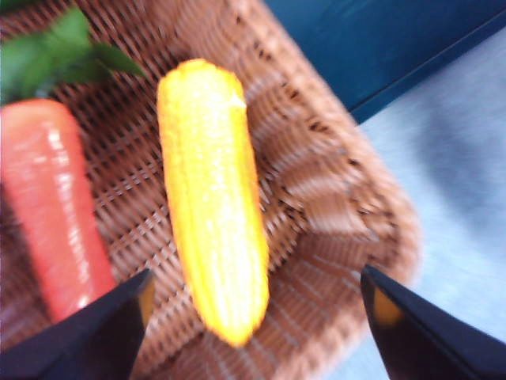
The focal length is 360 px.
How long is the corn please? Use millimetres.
139 millimeters

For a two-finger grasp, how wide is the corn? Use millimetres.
43 millimeters

